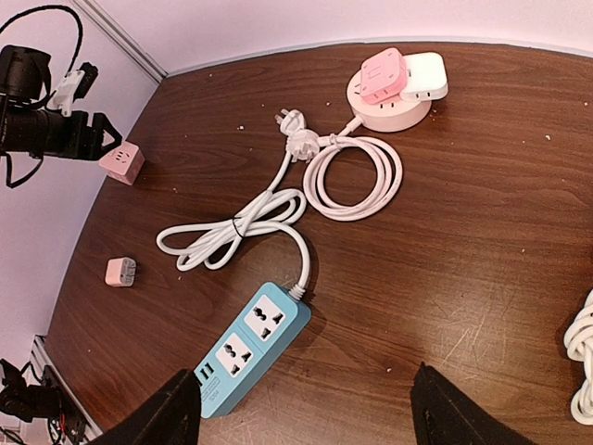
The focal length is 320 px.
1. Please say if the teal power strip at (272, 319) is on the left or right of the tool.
left
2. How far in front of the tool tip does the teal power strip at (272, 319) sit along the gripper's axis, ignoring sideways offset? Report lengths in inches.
6.3 inches
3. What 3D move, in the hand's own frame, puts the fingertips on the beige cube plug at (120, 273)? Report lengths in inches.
10.6 inches to the left, then 5.9 inches down, then 11.0 inches forward
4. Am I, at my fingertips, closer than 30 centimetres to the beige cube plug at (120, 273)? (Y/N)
N
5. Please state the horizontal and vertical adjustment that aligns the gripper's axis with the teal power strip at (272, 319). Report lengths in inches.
1.1 inches to the left, then 4.3 inches down
